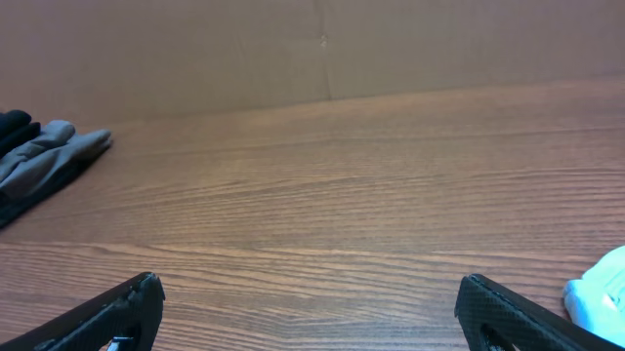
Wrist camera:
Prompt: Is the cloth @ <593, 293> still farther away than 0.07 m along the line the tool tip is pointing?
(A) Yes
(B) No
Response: (A) Yes

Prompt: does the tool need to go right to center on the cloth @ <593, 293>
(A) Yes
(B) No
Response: (A) Yes

